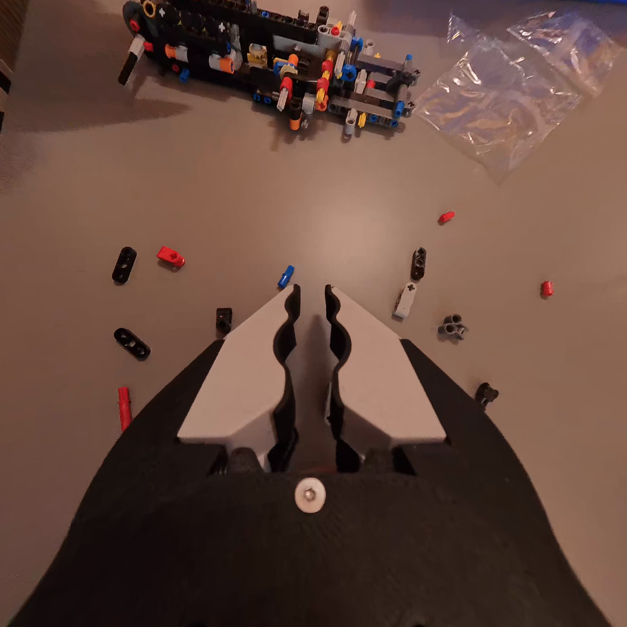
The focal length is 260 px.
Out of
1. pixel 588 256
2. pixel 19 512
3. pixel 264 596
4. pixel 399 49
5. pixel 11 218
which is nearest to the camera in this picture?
pixel 264 596

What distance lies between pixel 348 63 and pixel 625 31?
28.7 cm

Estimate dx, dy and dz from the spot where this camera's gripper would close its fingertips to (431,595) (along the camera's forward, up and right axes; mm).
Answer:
(-114, -56, 17)

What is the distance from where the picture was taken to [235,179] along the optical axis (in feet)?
0.620

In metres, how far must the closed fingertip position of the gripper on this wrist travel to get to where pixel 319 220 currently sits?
0.062

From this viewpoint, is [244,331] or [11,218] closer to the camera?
[244,331]

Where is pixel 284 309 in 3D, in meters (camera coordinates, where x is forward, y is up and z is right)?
(0.110, 0.002, -0.012)

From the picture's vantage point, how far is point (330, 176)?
19.5 centimetres

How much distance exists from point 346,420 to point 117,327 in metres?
0.159

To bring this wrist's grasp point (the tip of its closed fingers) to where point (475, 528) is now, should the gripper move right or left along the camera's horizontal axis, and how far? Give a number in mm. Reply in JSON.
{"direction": "right", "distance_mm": 27}

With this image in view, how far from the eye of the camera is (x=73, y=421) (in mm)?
149

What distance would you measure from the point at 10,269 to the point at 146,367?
0.107 metres

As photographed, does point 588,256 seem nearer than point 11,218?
No

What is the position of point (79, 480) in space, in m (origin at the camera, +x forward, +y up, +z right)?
(0.142, -0.090, -0.127)

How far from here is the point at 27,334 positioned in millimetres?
157

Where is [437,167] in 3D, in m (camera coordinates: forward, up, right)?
(0.203, 0.113, 0.096)

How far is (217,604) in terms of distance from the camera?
0.038 m

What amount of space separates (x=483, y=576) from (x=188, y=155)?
24.5cm

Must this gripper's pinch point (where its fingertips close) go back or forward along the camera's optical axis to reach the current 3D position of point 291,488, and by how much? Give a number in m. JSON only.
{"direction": "back", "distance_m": 0.102}

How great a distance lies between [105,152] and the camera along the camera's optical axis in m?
0.186

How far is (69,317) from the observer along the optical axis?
161mm

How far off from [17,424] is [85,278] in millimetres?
88

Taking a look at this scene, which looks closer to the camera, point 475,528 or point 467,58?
point 475,528

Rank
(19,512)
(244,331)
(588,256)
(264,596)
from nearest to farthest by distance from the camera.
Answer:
(264,596)
(244,331)
(19,512)
(588,256)

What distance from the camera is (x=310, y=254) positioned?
181 mm

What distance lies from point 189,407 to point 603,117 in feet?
1.224

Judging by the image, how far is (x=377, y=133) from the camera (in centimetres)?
20.6
